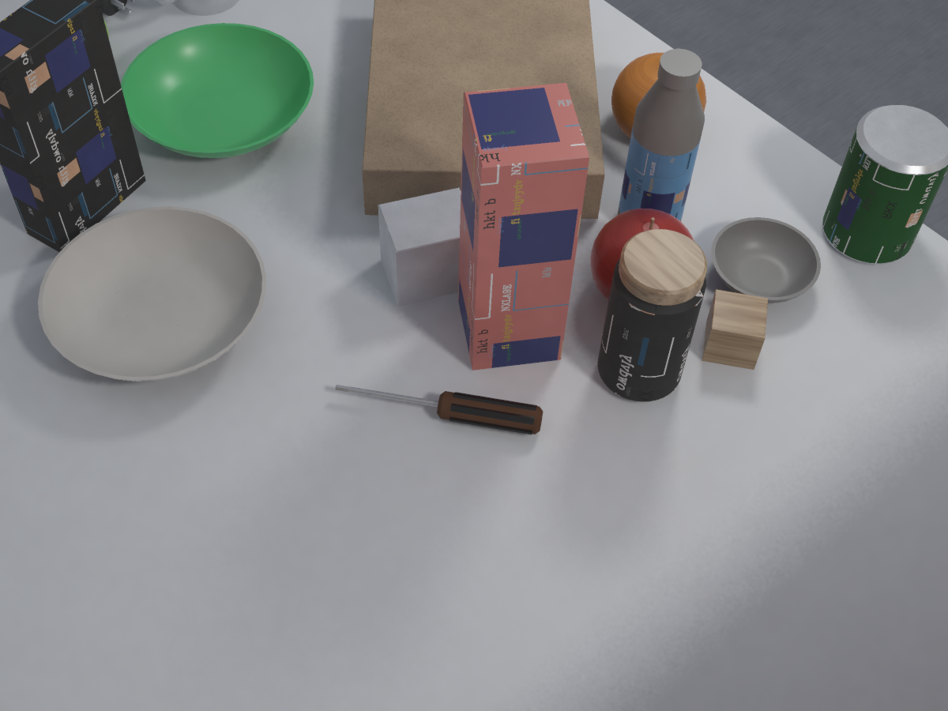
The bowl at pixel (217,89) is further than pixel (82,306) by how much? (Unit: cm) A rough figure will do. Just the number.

16

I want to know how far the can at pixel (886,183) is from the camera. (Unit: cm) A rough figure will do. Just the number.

93

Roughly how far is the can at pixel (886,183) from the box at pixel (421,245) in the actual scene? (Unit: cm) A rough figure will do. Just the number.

35

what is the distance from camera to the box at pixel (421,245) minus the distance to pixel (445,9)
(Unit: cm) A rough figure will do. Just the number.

-18

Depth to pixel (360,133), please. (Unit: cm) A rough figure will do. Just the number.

108

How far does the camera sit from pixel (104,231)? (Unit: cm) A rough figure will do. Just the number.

96

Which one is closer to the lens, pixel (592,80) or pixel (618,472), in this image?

pixel (618,472)

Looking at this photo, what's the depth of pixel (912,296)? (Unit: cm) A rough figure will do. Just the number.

99

